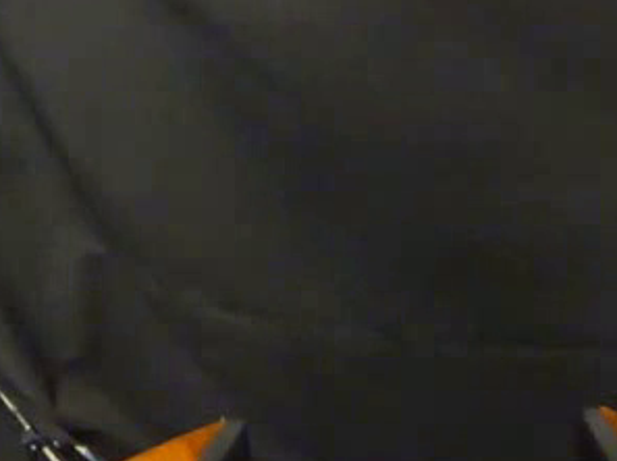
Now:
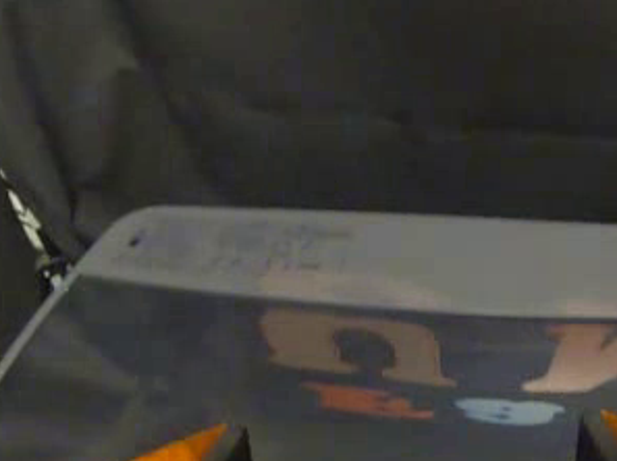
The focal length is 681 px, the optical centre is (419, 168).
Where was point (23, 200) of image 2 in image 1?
[2, 388]
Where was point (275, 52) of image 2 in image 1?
[251, 264]
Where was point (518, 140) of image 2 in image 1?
[519, 353]
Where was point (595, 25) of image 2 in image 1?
[605, 245]
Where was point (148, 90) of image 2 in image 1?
[119, 286]
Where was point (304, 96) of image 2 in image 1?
[286, 307]
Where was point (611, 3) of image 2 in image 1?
out of view
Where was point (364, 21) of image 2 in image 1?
[348, 239]
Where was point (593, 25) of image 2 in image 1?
[602, 245]
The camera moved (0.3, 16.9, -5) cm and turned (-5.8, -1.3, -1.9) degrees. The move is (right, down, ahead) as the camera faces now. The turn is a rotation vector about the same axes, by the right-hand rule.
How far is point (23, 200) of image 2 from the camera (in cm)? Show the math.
In image 1: (2, 388)
Lens distortion: too large to triangulate
Depth: about 77.4 cm
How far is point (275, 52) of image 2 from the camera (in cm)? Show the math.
In image 1: (251, 264)
Lens distortion: too large to triangulate
Depth: about 67.6 cm
